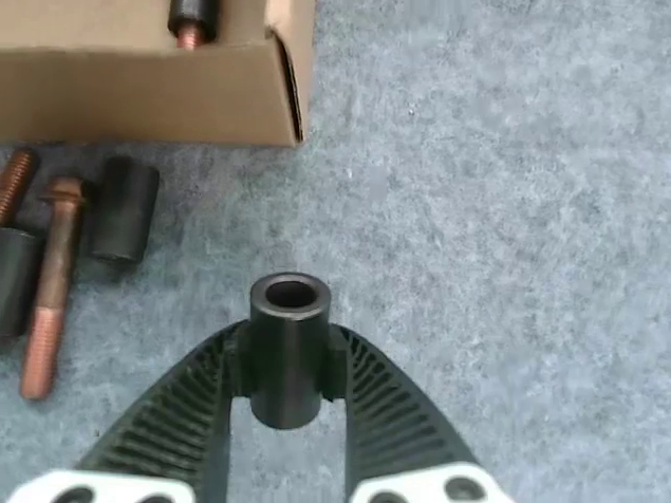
estimated depth of point (x=434, y=99): 185 millimeters
the sleeve near (x=289, y=361) z distance from camera: 112 millimeters
measured depth of point (x=101, y=385): 166 millimeters
depth reading for point (x=560, y=458): 156 millimeters
depth of point (x=615, y=223): 172 millimeters
